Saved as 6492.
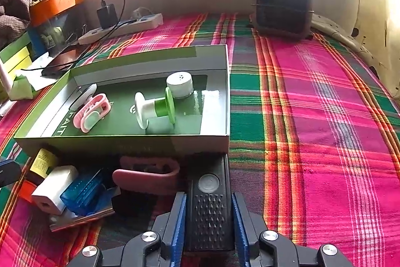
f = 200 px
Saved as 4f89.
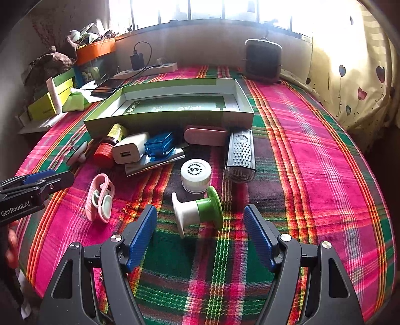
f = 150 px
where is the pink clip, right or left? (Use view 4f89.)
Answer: left
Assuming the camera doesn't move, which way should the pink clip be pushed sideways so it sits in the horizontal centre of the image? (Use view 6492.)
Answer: right
